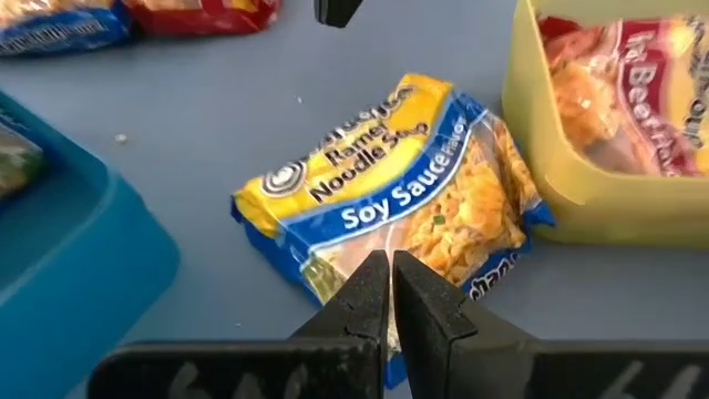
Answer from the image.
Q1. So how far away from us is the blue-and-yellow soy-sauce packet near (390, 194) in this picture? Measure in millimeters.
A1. approximately 149 millimeters

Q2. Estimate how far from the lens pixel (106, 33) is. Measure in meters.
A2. approximately 0.247 meters

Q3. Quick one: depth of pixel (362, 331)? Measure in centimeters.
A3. approximately 6.0 centimeters

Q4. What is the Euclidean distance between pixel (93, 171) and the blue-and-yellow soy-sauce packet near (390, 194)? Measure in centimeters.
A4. approximately 14.0 centimeters

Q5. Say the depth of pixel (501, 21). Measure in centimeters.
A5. approximately 25.8 centimeters

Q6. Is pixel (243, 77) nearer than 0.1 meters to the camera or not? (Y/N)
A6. N

